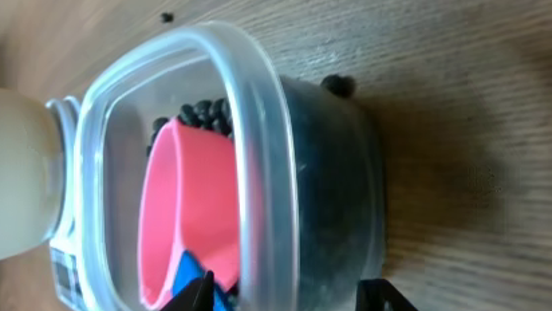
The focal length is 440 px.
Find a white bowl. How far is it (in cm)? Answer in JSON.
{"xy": [11, 136], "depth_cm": 34.9}
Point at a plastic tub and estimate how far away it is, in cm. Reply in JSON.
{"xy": [310, 168], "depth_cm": 12.2}
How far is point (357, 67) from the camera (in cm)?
17.8
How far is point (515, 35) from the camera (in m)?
0.130
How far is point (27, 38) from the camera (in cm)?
76.7
